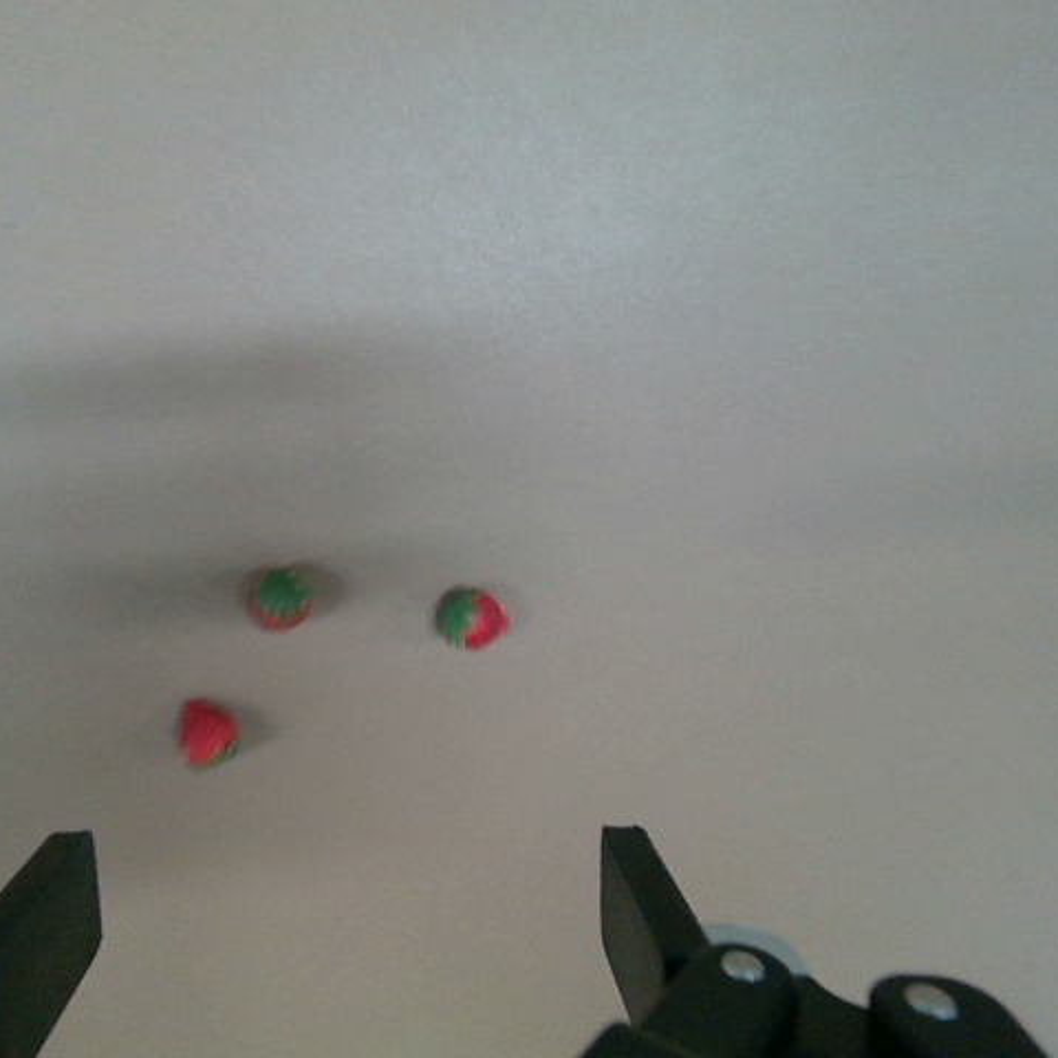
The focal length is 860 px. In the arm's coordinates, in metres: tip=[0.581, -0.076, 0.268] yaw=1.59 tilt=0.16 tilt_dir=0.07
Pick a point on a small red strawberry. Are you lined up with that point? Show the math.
Small red strawberry: at (208, 728)
Where the gripper would land: (375, 502)
Error right in the image ≈ -0.089 m
Error up in the image ≈ -0.117 m
Image right, in the arm's axes = (cos(yaw), sin(yaw)) = (cos(1.59), sin(1.59)) = (-0.019, 1.000)
Image up, in the arm's axes = (-sin(yaw), cos(yaw)) = (-1.000, -0.019)
Move = error right * image right + error up * image up = -0.089 * (-0.019, 1.000) + (-0.117) * (-1.000, -0.019) = (0.119, -0.087) m
New position = tip + move = (0.581, -0.076) + (0.119, -0.087) = (0.700, -0.163) m
Distance to move = sqrt(0.119^2 + (-0.087)^2) = 0.147 m
Lined up (within 0.02 m)? 0.147 >= 0.02, so no
